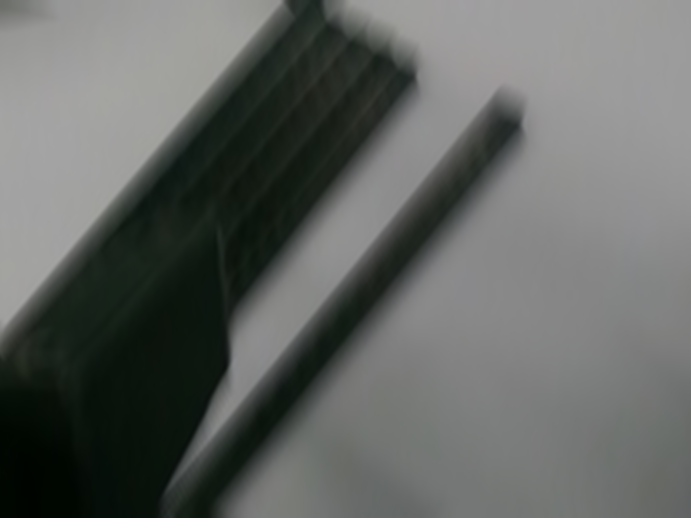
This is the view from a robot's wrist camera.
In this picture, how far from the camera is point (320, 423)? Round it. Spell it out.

Twelve centimetres

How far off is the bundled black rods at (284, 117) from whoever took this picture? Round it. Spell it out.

Fourteen centimetres

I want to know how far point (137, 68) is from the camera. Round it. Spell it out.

Sixteen centimetres

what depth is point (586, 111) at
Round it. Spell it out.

Thirteen centimetres

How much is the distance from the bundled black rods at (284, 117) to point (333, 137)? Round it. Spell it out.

One centimetre

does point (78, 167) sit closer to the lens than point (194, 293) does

Nope

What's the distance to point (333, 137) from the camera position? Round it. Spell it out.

Fourteen centimetres

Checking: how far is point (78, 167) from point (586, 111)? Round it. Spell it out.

Ten centimetres

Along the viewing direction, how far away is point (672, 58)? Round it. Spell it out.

Fourteen centimetres

